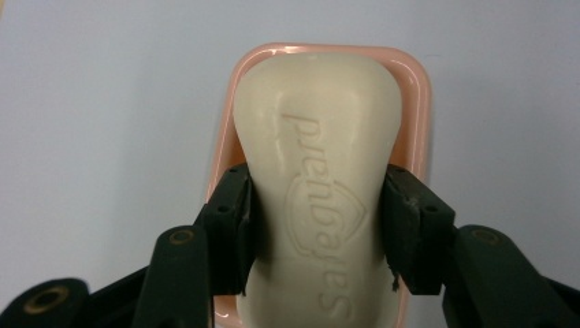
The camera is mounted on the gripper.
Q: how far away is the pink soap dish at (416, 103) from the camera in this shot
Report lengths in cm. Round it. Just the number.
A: 11
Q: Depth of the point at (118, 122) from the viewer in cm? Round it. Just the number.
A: 19
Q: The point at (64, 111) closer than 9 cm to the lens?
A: No
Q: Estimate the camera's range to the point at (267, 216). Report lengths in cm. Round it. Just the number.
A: 9
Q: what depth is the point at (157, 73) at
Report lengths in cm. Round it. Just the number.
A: 18
